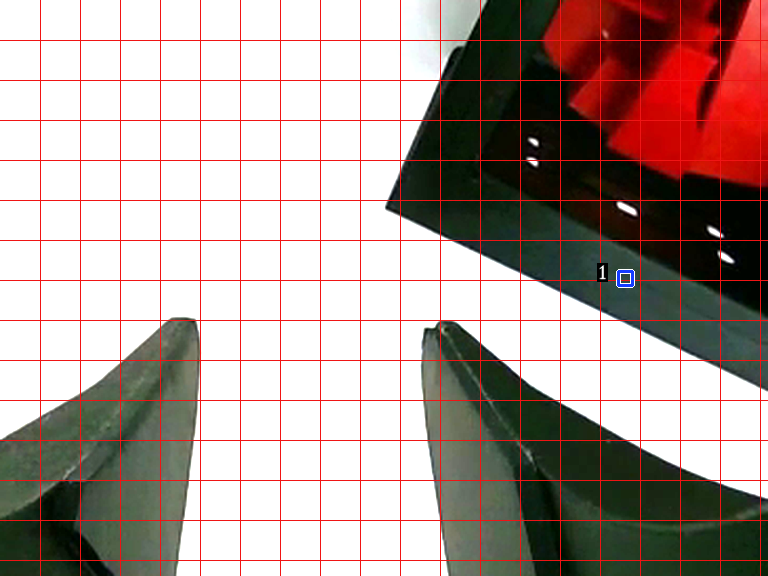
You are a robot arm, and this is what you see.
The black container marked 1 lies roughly 6.7 centimetres from the fingertips.
